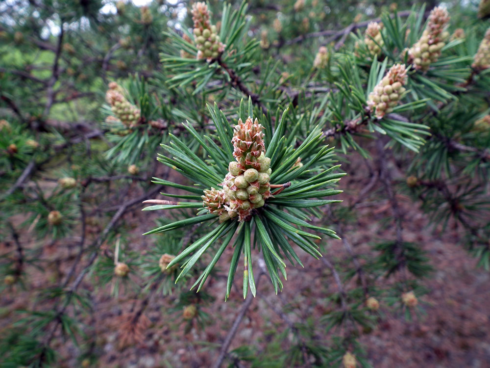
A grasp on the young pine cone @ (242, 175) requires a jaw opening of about 16 millimeters.
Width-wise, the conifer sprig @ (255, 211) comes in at 82 millimeters.
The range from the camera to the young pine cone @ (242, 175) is 109 millimeters.
